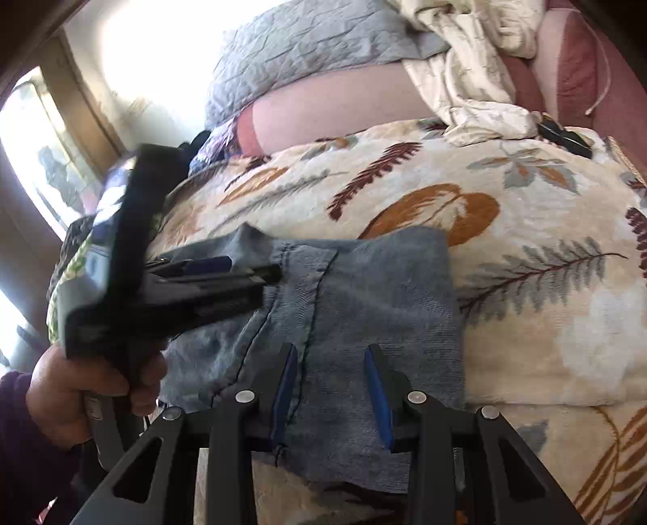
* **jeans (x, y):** (376,290)
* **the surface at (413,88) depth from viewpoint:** 37 cm
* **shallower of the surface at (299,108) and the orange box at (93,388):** not in the image
